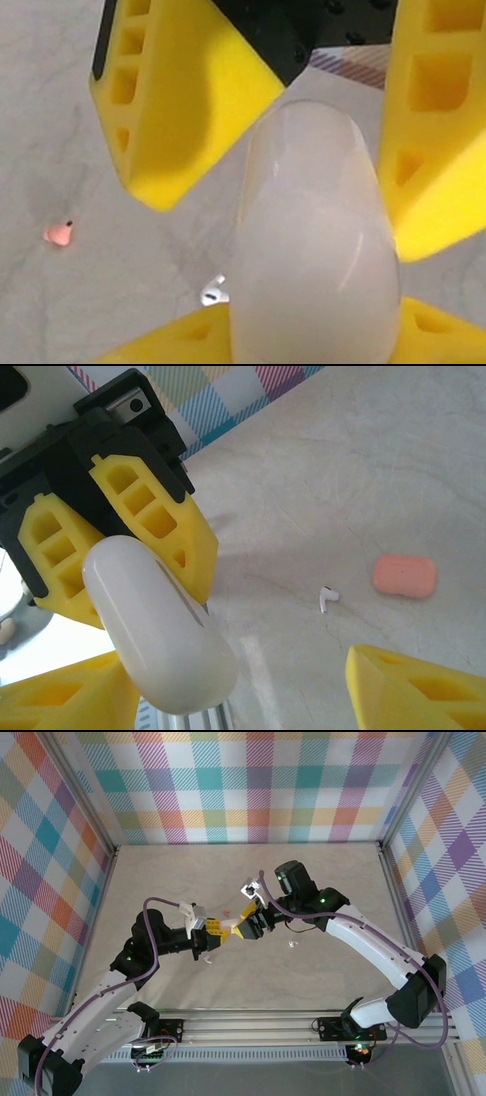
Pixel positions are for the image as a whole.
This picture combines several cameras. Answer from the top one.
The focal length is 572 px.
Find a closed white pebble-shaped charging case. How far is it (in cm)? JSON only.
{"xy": [312, 251], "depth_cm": 6.2}
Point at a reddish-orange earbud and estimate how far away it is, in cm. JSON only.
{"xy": [61, 233], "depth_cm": 43.4}
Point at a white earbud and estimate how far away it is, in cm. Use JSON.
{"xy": [214, 288], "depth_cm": 43.1}
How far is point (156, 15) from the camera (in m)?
0.140
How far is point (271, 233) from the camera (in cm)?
6.5
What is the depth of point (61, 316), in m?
0.389
